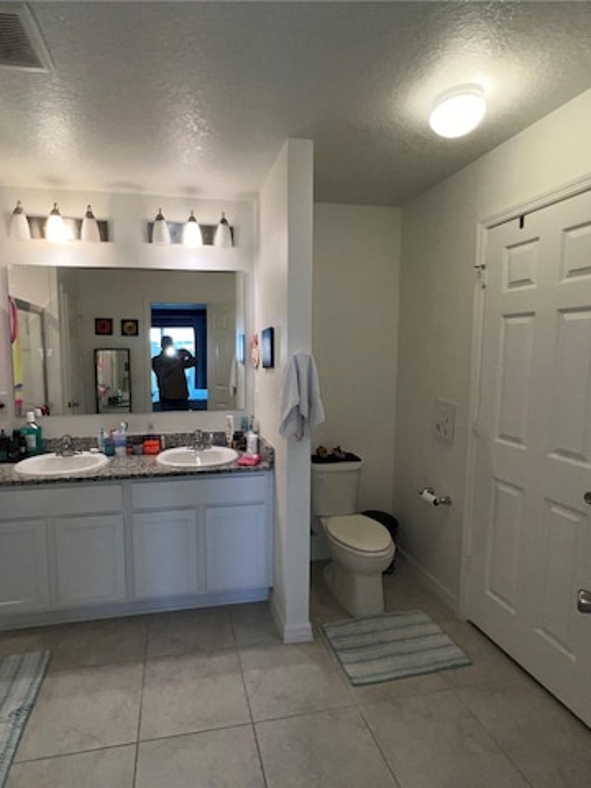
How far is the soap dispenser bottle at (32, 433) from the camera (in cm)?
239.6
